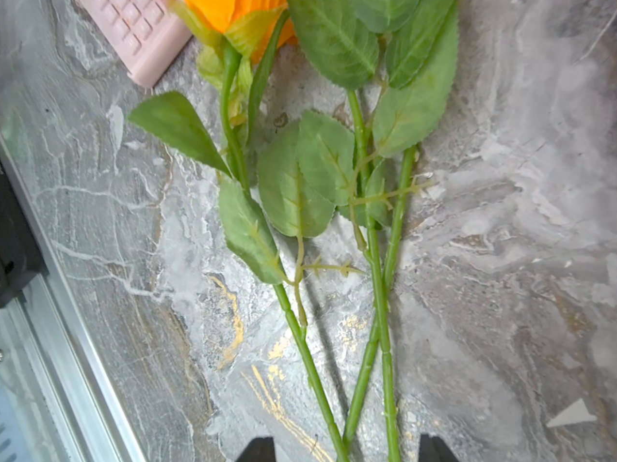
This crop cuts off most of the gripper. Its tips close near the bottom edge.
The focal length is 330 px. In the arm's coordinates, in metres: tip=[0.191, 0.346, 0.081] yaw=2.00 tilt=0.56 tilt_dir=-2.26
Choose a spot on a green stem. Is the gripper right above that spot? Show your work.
Green stem: at (359, 394)
Spot straight below the gripper: (386, 388)
Offset right in the image ≈ -0.015 m
Offset up in the image ≈ -0.006 m
Image right, in the arm's axes = (cos(yaw), sin(yaw)) = (cos(2.00), sin(2.00)) = (-0.416, 0.909)
Image up, in the arm's axes = (-sin(yaw), cos(yaw)) = (-0.909, -0.416)
Move = offset right · image right + offset up · image up = -0.015 · (-0.416, 0.909) + (-0.006) · (-0.909, -0.416) = (0.012, -0.011) m
New position = tip + move = (0.191, 0.346) + (0.012, -0.011) = (0.203, 0.335) m
Distance to move = √(0.012² + (-0.011)²) = 0.016 m
Lined up (within 0.02 m)? 0.016 < 0.02, so yes
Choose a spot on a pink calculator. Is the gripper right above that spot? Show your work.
Pink calculator: at (146, 33)
Spot straight below the gripper: (386, 388)
Offset right in the image ≈ -0.137 m
Offset up in the image ≈ 0.178 m
Image right, in the arm's axes = (cos(yaw), sin(yaw)) = (cos(2.00), sin(2.00)) = (-0.416, 0.909)
Image up, in the arm's axes = (-sin(yaw), cos(yaw)) = (-0.909, -0.416)
Move = offset right · image right + offset up · image up = -0.137 · (-0.416, 0.909) + 0.178 · (-0.909, -0.416) = (-0.105, -0.199) m
New position = tip + move = (0.191, 0.346) + (-0.105, -0.199) = (0.086, 0.147) m
Distance to move = √((-0.105)² + (-0.199)²) = 0.225 m
Lined up (within 0.02 m)? 0.225 ≥ 0.02, so no
